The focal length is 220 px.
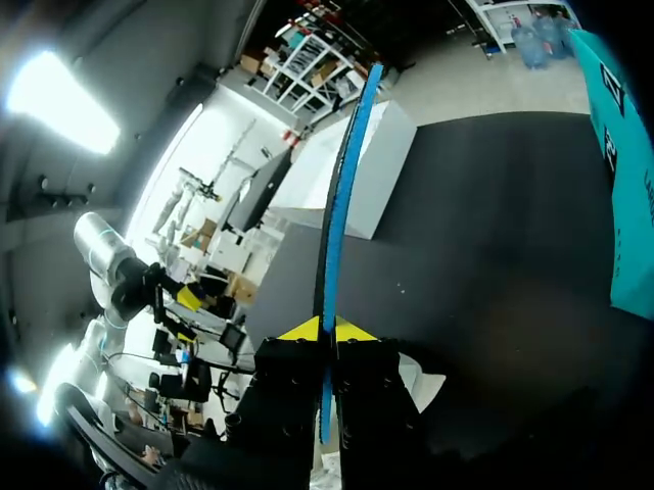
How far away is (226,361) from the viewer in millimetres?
1798

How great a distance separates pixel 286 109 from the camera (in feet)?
13.634

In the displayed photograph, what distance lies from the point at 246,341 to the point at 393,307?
1.749 m

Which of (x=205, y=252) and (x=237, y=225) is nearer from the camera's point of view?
(x=237, y=225)

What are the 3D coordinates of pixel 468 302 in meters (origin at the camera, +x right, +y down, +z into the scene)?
(0.165, 0.073, 0.210)

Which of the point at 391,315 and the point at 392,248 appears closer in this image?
the point at 391,315

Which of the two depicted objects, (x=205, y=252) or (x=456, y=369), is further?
(x=205, y=252)

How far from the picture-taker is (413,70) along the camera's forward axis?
2.199m

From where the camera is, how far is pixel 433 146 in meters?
0.360

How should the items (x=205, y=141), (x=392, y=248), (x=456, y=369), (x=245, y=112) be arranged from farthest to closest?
(x=245, y=112), (x=205, y=141), (x=392, y=248), (x=456, y=369)

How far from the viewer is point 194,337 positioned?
0.316 meters

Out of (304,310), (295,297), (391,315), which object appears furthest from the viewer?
(295,297)

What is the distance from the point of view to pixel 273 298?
23.35 inches

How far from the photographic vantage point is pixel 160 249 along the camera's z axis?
42.15 inches

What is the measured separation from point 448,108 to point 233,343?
9.293 ft

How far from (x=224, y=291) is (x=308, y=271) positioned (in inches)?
156.97

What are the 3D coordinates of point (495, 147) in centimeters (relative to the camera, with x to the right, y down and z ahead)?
(26.7, -15.0, 24.7)

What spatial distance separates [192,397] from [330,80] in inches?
205.36

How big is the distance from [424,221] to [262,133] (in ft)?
16.123

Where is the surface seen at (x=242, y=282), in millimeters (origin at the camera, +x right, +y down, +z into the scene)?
(-1147, 553, 2692)

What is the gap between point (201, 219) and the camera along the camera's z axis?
3762 millimetres

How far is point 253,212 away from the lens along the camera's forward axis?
1.430 m

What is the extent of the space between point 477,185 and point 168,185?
15.946ft
